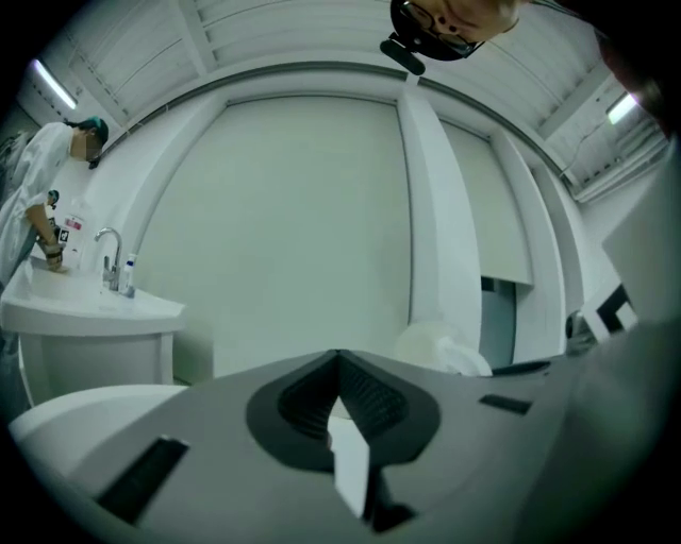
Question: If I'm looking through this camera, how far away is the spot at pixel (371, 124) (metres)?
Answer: 0.922

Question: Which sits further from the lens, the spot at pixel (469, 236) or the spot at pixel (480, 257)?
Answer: spot at pixel (480, 257)

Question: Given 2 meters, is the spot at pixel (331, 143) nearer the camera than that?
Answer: yes

